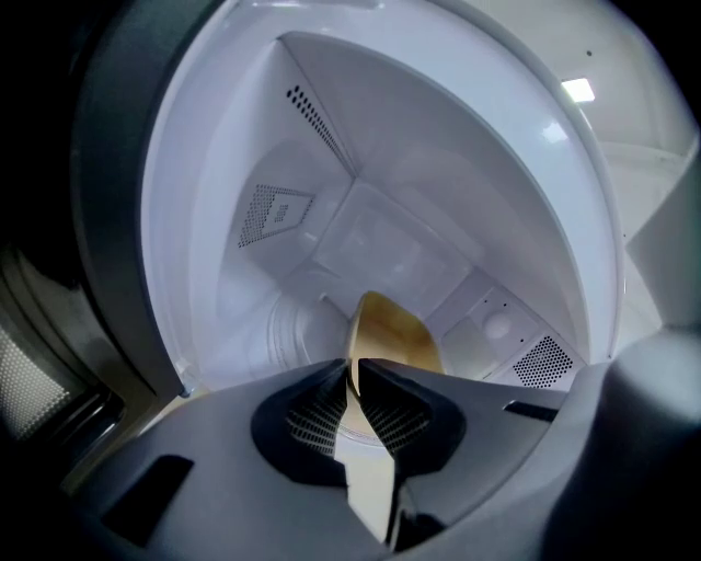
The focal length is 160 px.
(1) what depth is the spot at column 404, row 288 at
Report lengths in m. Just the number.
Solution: 0.301
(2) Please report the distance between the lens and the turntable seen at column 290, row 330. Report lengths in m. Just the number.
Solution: 0.162
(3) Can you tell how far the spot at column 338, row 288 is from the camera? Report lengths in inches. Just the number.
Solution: 11.1
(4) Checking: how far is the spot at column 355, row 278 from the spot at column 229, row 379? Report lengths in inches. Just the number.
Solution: 9.7
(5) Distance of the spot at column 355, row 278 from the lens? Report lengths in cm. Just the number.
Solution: 31.0
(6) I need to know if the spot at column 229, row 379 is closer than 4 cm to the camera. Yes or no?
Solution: No
